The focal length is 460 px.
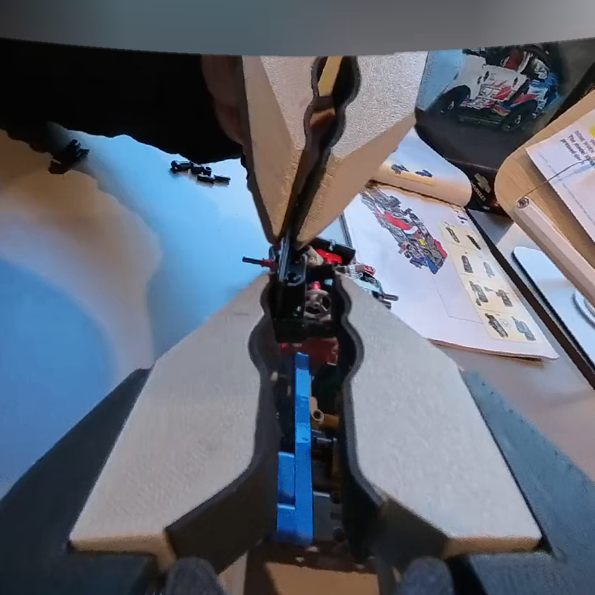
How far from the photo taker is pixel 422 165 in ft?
1.947

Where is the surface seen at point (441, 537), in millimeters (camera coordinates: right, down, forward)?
(20, 34, 62)

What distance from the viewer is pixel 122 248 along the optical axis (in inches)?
13.02

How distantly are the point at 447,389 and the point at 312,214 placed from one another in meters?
0.062

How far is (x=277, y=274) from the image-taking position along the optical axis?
0.129 meters

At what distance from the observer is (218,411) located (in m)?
0.084

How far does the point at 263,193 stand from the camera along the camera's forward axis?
0.425ft

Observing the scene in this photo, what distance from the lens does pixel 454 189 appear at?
22.76 inches

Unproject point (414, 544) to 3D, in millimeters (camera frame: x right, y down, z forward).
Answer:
(17, 36, 63)

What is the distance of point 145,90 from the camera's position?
305mm

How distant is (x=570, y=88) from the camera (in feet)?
1.744

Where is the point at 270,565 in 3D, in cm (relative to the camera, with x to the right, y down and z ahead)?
(-1.2, 12.9, 21.1)

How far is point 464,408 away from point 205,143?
28.1cm

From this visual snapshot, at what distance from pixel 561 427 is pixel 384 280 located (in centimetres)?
19.0

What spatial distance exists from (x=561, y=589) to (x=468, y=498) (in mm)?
16

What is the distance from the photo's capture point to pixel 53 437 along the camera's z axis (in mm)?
221
